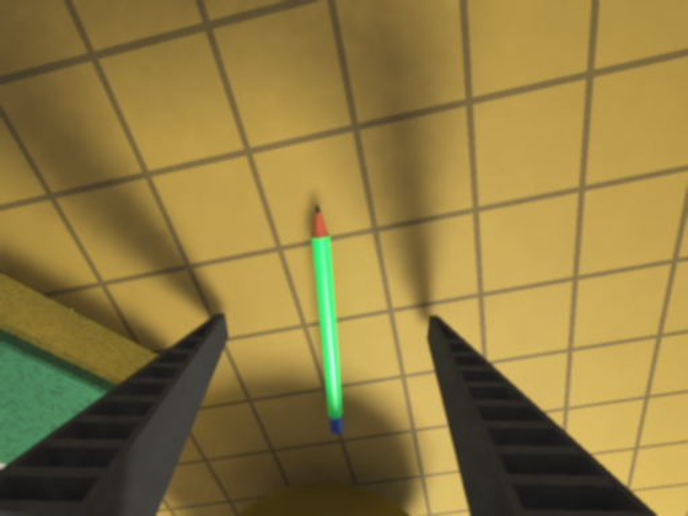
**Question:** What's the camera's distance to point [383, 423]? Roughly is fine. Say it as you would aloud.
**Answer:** Nineteen centimetres.

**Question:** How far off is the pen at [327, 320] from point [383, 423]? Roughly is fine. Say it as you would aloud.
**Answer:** Eight centimetres.

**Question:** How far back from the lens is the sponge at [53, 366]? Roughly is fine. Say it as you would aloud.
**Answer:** Fourteen centimetres.

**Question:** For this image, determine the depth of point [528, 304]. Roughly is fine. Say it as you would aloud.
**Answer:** Sixteen centimetres.

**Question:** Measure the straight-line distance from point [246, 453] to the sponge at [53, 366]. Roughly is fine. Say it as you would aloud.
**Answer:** Eleven centimetres.

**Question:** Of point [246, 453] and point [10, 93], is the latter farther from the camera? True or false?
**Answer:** False.

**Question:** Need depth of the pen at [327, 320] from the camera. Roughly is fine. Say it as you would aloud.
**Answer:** Fifteen centimetres.

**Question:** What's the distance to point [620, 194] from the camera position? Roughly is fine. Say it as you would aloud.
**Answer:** Fourteen centimetres.

